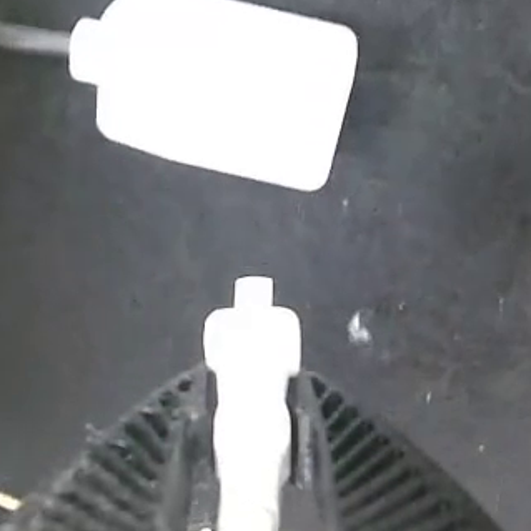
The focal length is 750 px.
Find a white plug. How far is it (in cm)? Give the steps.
Location: (250, 337)
Endpoints: (213, 428), (290, 428)
Span in the image = 290 - 213 = 77 px
Physical span ~ 1.3 cm
Depth = focal length * physical span / span in the image = 750 * 1.3 / 77 = 12.7 cm
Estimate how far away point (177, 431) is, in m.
0.112
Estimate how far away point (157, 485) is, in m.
0.101
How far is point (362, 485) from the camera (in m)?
0.103
